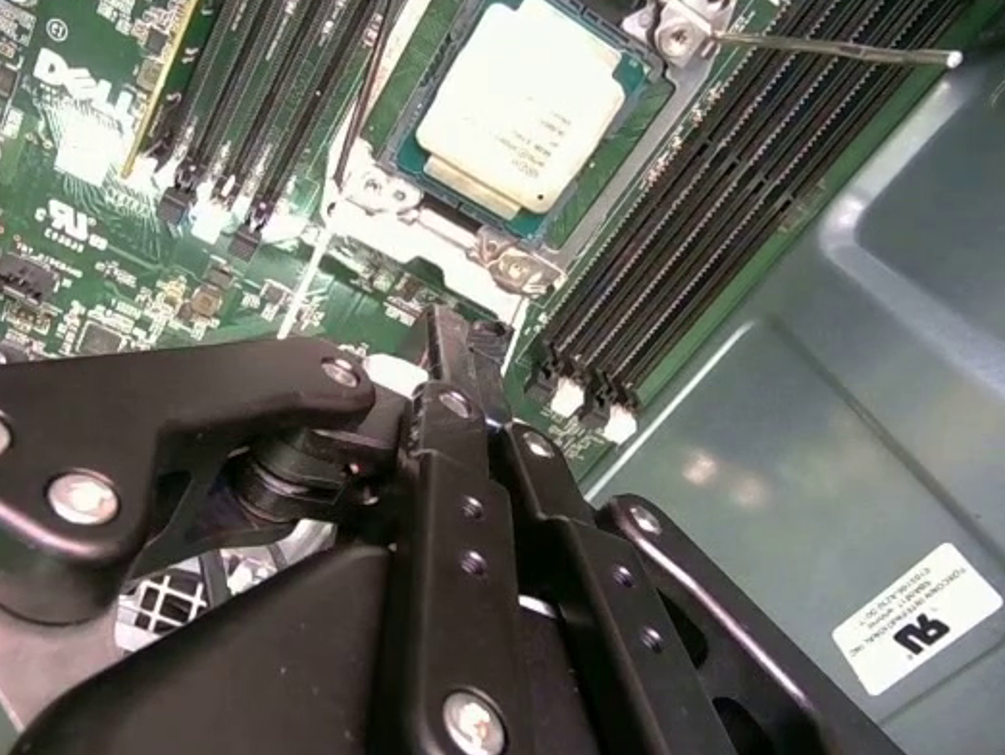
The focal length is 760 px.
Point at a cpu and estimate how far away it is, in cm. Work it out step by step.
Location: (516, 103)
Edge pixels: (455, 60), (595, 147)
Span in the image = sqrt((595 - 455)^2 + (147 - 60)^2) = 165 px
Real span ≈ 4.2 cm
Depth = focal length * real span / span in the image = 760 * 4.2 / 165 = 19.3 cm
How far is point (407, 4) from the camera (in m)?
0.185
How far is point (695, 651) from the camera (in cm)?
10.5
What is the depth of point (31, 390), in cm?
7.8
